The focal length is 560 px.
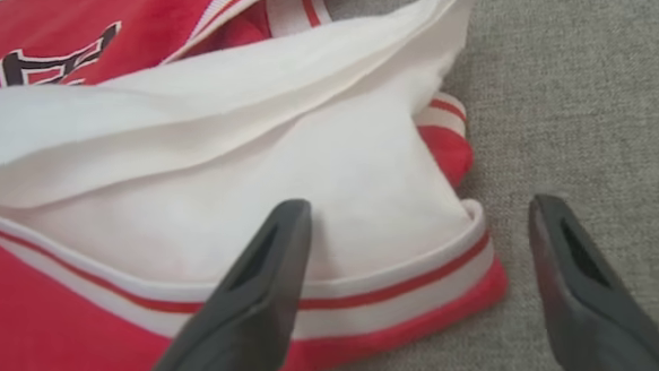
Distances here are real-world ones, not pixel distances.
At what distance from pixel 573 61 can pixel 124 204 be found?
0.381ft

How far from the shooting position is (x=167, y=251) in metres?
0.130

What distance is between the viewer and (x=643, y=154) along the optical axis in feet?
0.378

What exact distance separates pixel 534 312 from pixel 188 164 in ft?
0.274

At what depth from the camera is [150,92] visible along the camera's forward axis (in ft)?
0.471

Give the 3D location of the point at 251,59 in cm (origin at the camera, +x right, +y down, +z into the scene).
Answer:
(-1.9, -3.1, 14.3)

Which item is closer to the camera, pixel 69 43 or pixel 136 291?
pixel 136 291

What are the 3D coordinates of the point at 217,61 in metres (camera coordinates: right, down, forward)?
(-0.028, -0.031, 0.146)

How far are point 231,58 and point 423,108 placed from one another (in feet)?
0.165

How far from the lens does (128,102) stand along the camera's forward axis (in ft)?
0.452

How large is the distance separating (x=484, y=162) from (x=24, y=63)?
20.8 centimetres

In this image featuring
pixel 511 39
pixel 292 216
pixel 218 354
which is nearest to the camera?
pixel 218 354

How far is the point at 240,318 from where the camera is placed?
81mm

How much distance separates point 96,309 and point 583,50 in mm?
136

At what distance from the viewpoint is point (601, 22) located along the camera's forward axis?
0.469ft

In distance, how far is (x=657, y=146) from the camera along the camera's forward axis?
4.52 inches

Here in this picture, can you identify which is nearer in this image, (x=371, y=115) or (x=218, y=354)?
(x=218, y=354)

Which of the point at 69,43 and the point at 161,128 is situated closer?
the point at 161,128

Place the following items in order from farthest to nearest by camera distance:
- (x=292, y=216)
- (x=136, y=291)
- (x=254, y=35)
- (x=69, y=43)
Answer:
(x=69, y=43) → (x=254, y=35) → (x=136, y=291) → (x=292, y=216)

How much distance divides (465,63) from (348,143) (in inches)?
1.98

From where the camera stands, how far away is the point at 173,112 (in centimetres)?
13.6

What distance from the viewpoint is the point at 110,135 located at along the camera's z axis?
0.436 ft

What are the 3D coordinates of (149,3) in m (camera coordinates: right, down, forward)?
(-0.061, -0.063, 0.204)
